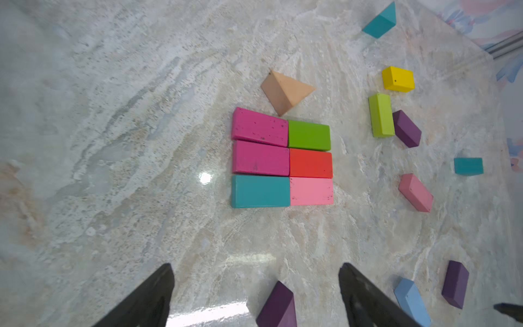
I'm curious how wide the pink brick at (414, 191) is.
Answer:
0.03 m wide.
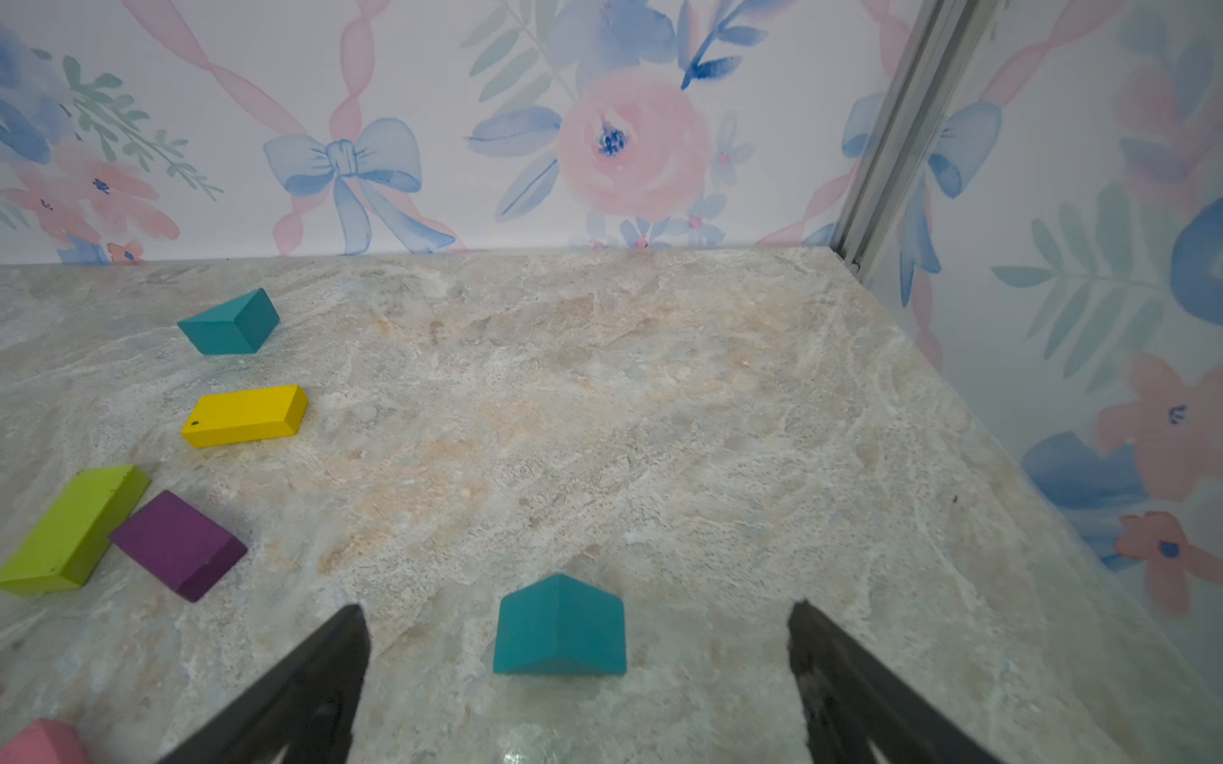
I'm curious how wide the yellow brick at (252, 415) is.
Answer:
0.03 m wide.
